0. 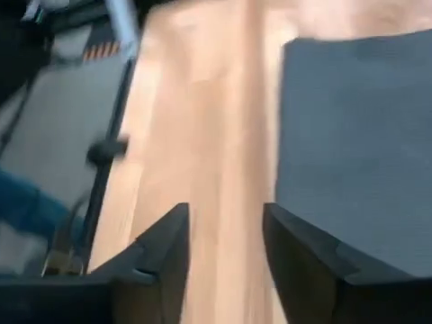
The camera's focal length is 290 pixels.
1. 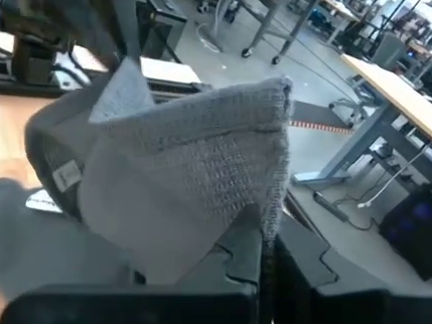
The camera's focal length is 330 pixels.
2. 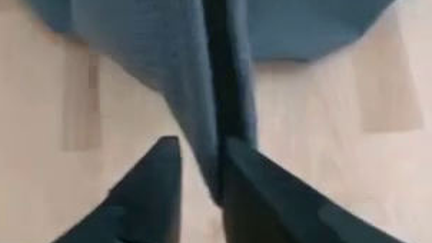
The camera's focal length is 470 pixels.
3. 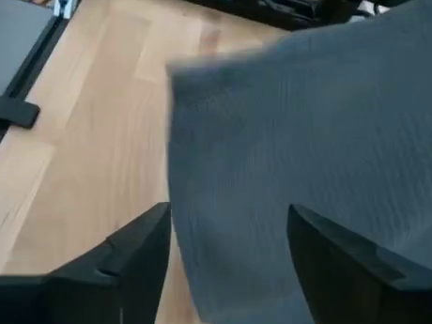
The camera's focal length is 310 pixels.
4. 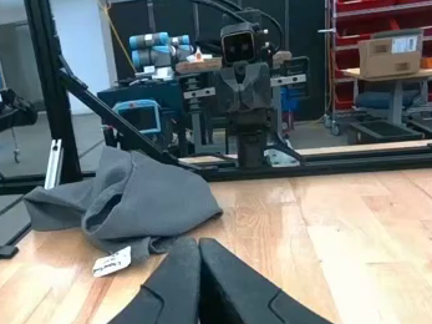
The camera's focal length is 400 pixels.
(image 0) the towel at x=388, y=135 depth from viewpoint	25.0 cm
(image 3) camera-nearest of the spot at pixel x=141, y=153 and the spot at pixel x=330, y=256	The spot at pixel x=330, y=256
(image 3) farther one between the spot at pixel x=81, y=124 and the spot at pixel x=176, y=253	The spot at pixel x=81, y=124
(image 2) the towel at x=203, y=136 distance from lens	10.9 cm
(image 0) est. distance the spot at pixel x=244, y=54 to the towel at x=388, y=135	18.1 cm
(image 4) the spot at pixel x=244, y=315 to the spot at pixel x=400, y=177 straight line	69.3 cm
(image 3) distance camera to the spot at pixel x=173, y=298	22.2 cm
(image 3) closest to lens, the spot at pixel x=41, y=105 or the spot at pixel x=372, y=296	The spot at pixel x=372, y=296
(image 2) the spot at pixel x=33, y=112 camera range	29.0 cm
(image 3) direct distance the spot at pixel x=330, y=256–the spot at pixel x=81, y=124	26.0 cm
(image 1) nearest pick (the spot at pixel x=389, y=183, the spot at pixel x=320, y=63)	The spot at pixel x=389, y=183
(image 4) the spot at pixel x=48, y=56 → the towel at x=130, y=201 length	35.3 cm
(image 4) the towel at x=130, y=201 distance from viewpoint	51.6 cm
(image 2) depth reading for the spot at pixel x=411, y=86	36.5 cm
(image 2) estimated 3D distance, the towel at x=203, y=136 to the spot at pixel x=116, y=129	20.3 cm
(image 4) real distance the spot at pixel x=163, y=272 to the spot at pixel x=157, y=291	0.9 cm
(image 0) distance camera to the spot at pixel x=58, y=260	26.4 cm
